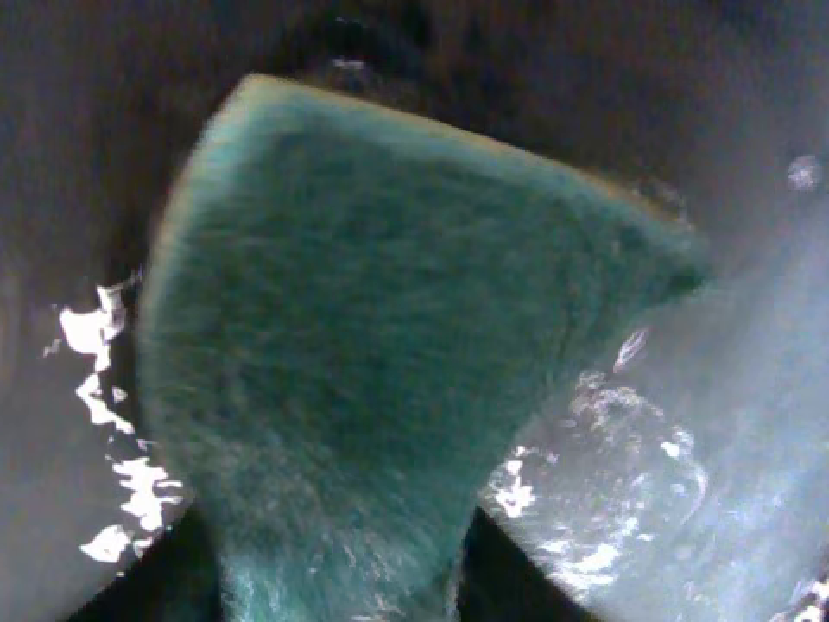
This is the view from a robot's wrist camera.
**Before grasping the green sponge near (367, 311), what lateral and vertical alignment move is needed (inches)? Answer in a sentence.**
Correction is 0.2 inches to the right and 1.5 inches up.

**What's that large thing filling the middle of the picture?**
It looks like a green scouring sponge.

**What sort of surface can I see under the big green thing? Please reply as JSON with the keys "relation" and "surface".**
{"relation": "under", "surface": "dark, wet-looking shiny surface"}

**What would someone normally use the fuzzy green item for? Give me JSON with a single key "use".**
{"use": "scrubbing and cleaning dishes or surfaces"}

